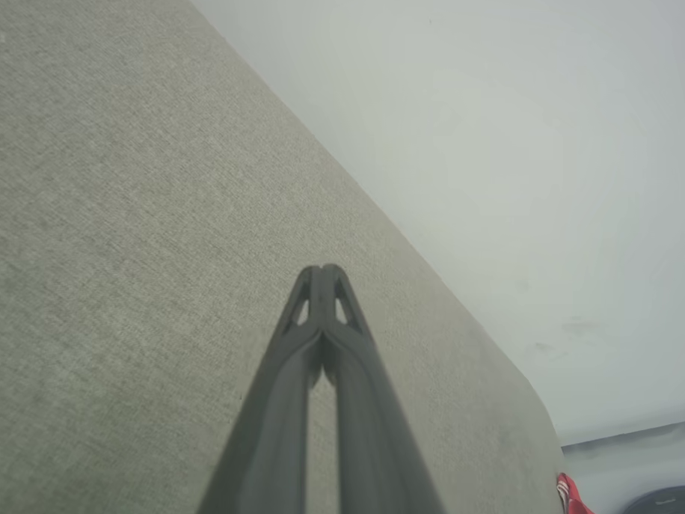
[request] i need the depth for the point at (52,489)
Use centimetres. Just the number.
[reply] 12.4
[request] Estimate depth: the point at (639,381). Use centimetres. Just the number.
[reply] 91.5
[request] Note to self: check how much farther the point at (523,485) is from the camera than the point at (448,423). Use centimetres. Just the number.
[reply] 7.1
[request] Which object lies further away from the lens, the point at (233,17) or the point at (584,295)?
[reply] point at (584,295)
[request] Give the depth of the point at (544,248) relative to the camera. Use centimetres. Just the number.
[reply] 70.6
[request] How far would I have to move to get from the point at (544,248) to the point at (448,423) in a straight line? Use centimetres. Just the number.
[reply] 50.0
